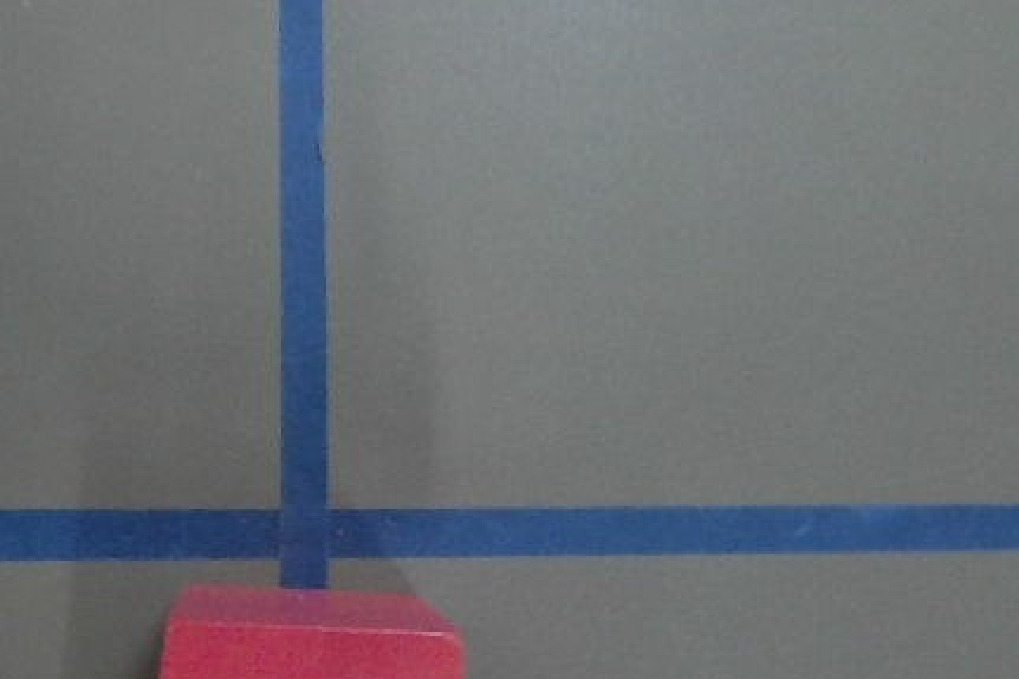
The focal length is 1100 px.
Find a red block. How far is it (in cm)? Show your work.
Position in the image: (268, 668)
Opposite edges: (161, 668), (462, 668)
Apparent size = 462 - 161 = 301 px
Real size ≈ 4.9 cm
Depth = focal length · real size / apparent size = 1100 · 4.9 / 301 = 17.9 cm
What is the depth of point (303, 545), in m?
0.230
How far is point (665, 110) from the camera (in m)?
0.259
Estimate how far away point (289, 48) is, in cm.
25.4
